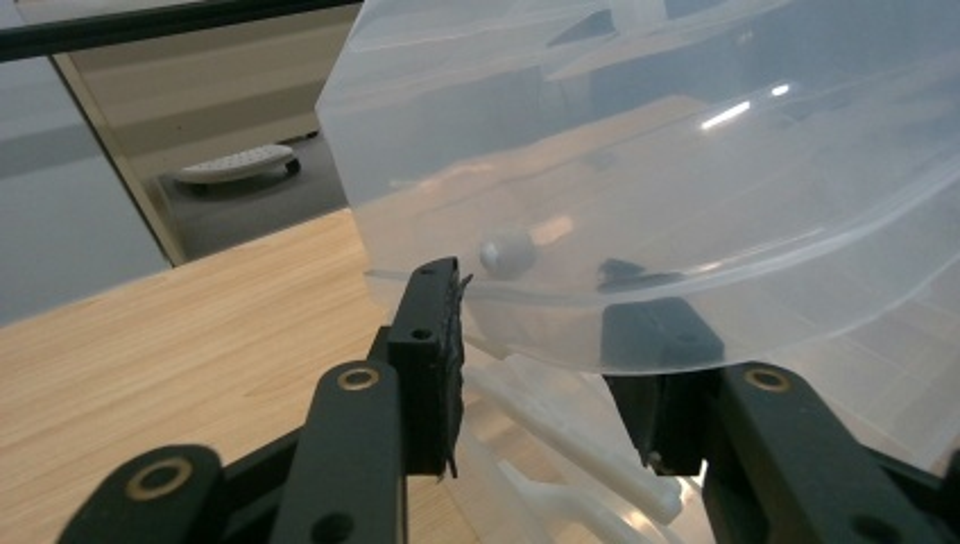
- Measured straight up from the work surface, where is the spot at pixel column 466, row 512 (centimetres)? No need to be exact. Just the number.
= 0
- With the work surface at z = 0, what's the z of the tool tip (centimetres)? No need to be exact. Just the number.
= 17
